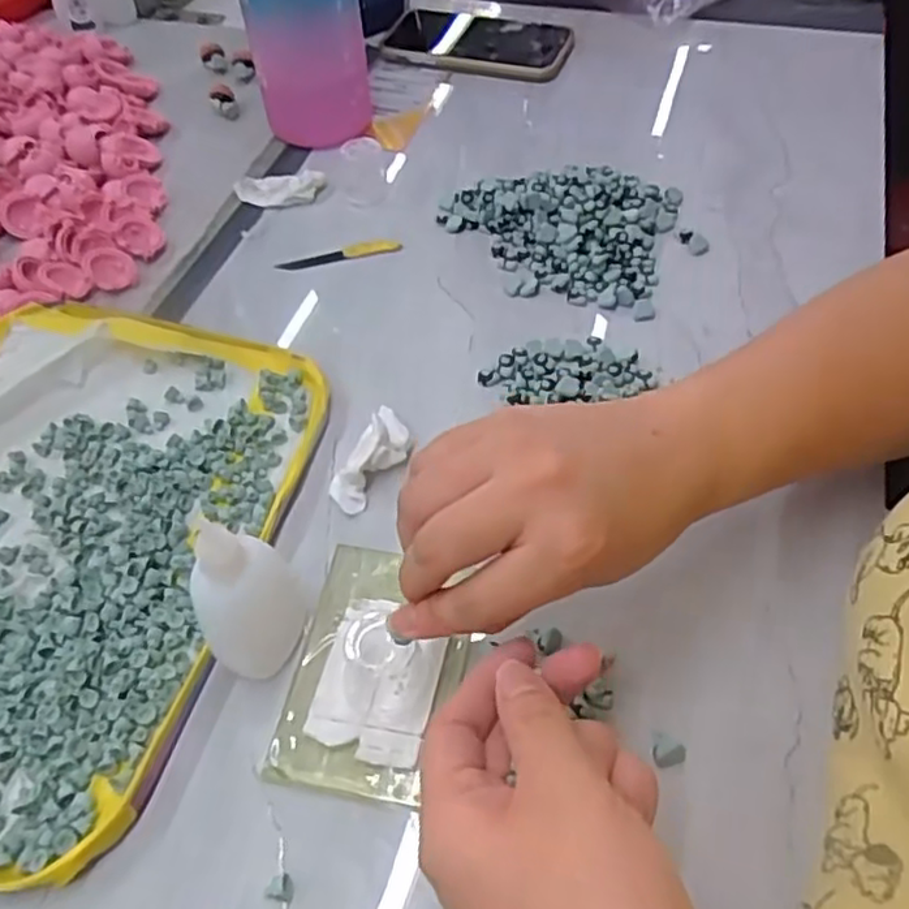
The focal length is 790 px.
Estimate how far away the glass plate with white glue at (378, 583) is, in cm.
33.4
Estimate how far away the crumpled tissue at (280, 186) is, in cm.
54.6
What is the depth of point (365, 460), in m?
0.383
